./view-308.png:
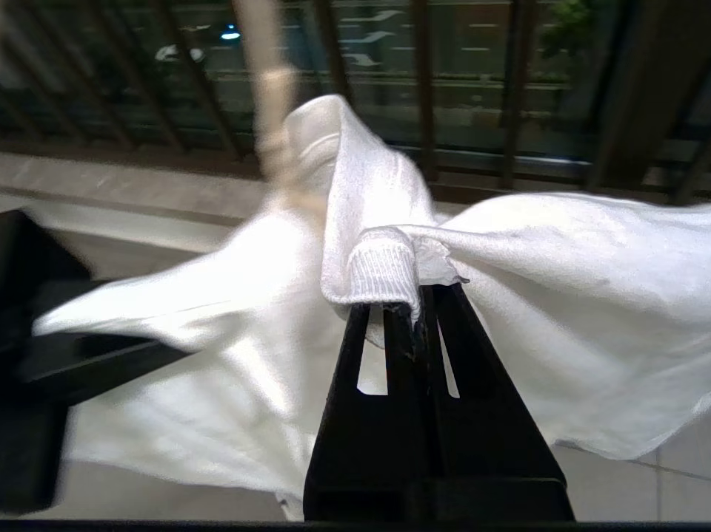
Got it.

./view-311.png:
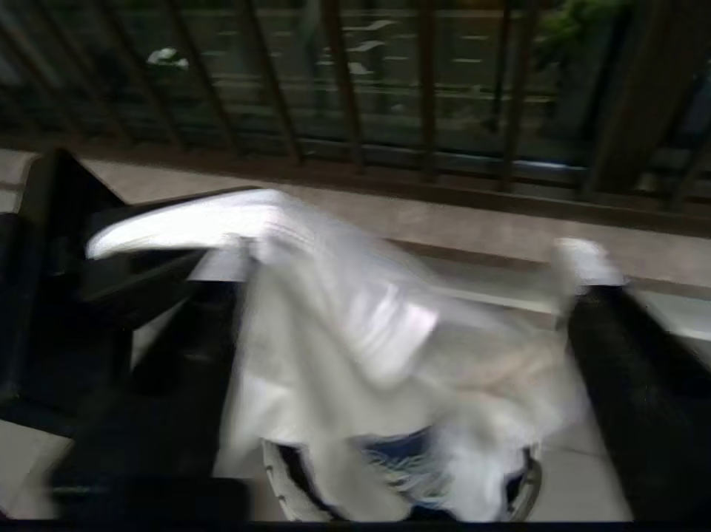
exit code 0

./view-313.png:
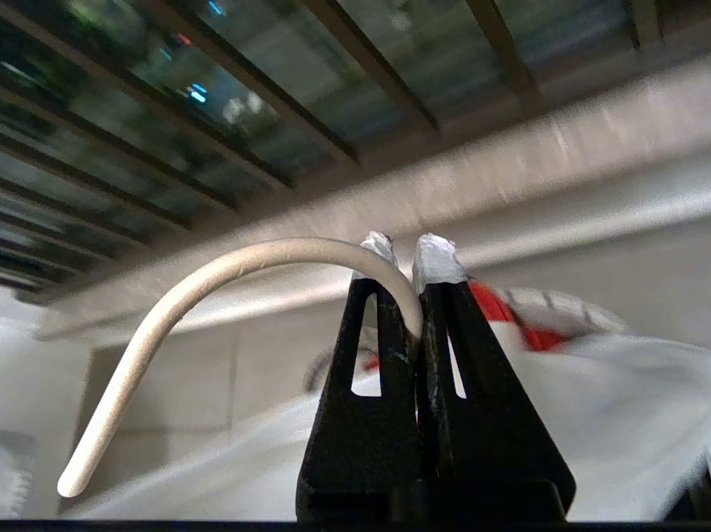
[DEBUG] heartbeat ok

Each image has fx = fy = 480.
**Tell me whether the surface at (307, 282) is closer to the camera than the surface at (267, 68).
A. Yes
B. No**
B. No

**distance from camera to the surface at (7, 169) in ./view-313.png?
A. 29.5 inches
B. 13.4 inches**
A. 29.5 inches

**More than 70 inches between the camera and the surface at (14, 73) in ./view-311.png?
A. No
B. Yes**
A. No

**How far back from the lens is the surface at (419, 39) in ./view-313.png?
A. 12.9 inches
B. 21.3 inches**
B. 21.3 inches

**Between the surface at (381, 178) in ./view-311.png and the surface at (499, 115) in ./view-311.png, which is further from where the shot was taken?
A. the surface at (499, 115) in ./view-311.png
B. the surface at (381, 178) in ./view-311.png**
B. the surface at (381, 178) in ./view-311.png

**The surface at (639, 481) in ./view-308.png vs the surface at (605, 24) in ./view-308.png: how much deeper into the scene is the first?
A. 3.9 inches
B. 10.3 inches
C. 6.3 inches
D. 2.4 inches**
B. 10.3 inches

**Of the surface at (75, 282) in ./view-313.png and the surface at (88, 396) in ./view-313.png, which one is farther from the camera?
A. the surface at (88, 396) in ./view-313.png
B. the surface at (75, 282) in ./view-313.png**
A. the surface at (88, 396) in ./view-313.png

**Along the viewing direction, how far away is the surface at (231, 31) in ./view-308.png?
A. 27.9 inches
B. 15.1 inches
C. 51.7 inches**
A. 27.9 inches

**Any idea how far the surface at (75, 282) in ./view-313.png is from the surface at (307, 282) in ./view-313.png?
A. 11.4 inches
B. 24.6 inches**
B. 24.6 inches

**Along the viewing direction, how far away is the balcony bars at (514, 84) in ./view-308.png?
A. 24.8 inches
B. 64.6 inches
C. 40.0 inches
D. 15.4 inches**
A. 24.8 inches

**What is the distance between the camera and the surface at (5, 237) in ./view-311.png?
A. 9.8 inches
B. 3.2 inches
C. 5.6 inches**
C. 5.6 inches

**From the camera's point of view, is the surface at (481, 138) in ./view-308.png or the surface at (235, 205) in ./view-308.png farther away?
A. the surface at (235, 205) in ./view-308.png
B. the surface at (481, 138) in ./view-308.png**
A. the surface at (235, 205) in ./view-308.png

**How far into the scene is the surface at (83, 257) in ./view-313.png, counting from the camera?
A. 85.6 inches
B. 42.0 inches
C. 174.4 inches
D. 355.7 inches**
B. 42.0 inches

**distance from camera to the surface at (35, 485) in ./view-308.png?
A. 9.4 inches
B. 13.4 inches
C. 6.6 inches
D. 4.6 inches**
C. 6.6 inches

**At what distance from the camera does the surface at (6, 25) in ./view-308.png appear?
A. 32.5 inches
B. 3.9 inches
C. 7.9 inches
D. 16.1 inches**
A. 32.5 inches

